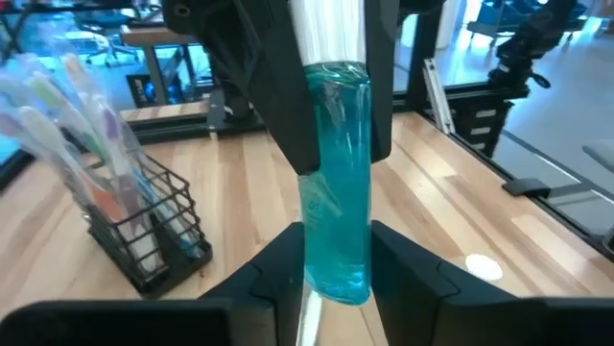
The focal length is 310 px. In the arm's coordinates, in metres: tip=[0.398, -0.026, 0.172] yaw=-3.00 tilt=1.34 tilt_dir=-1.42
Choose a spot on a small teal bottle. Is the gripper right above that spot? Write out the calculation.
Small teal bottle: pixel (336, 187)
Where the gripper would land: (337, 230)
Error right in the image ≈ -0.001 m
Error up in the image ≈ -0.009 m, ignoring height (the point only appears above the landing spot because of the viewpoint)
Image right, in the arm's axes = (cos(yaw), sin(yaw)) = (cos(-3.00), sin(-3.00)) = (-0.990, -0.141)
Image up, in the arm's axes = (-sin(yaw), cos(yaw)) = (0.141, -0.990)
Move = error right × image right + error up × image up = -0.001 × (-0.990, -0.141) + (-0.009) × (0.141, -0.990) = (0.000, 0.009) m
Goal = tip + move = (0.398, -0.026) + (0.000, 0.009) = (0.398, -0.017) m
Distance to move = √(0.000² + 0.009²) = 0.009 m
Lined up (within 0.02 m)? 0.009 < 0.02, so yes
